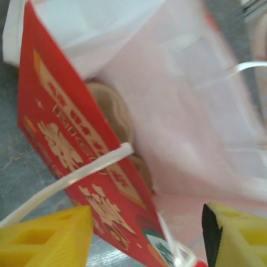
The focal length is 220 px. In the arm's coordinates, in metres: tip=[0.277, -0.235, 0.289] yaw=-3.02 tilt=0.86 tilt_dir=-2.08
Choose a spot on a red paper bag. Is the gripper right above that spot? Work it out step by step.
Red paper bag: at (69, 134)
Going straight down, the gripper lands at: (42, 191)
Error right in the image ≈ -0.014 m (measured parallel to the ground, though from here the point appears right of the landing spot)
Error up in the image ≈ 0.048 m
Image right, in the arm's axes = (cos(yaw), sin(yaw)) = (cos(-3.02), sin(-3.02)) = (-0.993, -0.121)
Image up, in the arm's axes = (-sin(yaw), cos(yaw)) = (0.121, -0.993)
Move = error right · image right + error up · image up = -0.014 · (-0.993, -0.121) + 0.048 · (0.121, -0.993) = (0.020, -0.046) m
Target = tip + move = (0.277, -0.235) + (0.020, -0.046) = (0.297, -0.281) m
Distance to move = √(0.020² + (-0.046)²) = 0.050 m
Lined up (within 0.02 m)? 0.050 ≥ 0.02, so no
